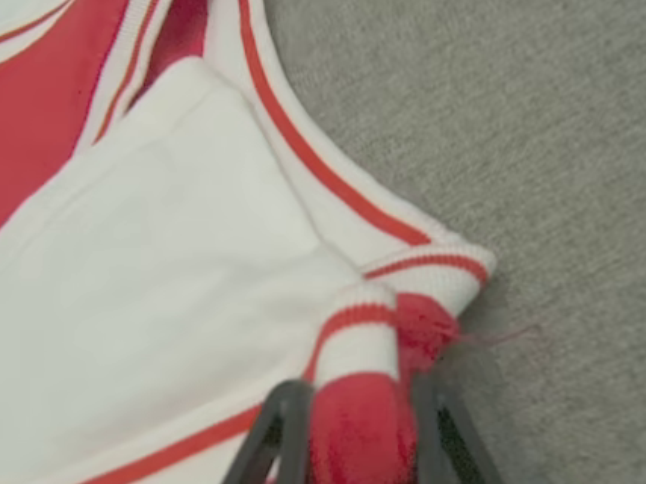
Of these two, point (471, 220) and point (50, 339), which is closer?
point (471, 220)

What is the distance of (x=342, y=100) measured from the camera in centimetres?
17.4

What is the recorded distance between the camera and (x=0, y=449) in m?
0.155

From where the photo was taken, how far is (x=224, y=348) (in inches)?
5.36

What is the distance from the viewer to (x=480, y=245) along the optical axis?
0.443 feet

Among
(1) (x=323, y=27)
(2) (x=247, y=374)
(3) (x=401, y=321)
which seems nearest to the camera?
(3) (x=401, y=321)

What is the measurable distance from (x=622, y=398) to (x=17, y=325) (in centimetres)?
13.3

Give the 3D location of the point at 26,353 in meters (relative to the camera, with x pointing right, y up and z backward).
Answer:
(-0.067, -0.025, -0.167)

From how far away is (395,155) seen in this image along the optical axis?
0.514 ft

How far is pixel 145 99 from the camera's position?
0.189 m

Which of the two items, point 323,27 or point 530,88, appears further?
point 323,27

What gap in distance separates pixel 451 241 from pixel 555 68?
0.042m

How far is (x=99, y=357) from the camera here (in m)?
0.152

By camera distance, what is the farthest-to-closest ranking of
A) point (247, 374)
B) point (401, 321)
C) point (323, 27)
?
point (323, 27) > point (247, 374) > point (401, 321)

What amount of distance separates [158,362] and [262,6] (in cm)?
10.5

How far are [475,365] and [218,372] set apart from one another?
1.83 inches

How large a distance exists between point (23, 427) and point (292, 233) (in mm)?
71

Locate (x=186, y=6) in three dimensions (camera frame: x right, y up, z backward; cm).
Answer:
(-3.8, 6.5, -21.8)

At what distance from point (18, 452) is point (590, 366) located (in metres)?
0.114

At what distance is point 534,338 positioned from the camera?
0.121 meters

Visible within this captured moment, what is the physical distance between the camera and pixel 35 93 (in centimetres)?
23.9

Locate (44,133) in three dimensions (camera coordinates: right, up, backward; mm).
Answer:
(-81, 31, -225)

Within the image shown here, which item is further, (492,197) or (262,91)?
(262,91)
